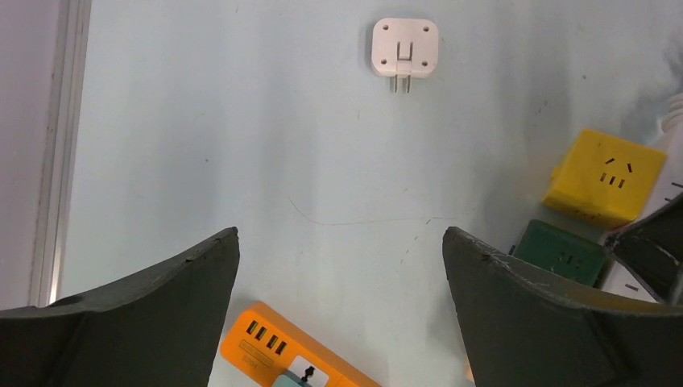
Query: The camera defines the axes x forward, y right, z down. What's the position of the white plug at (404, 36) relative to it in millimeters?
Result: (341, 60, -155)
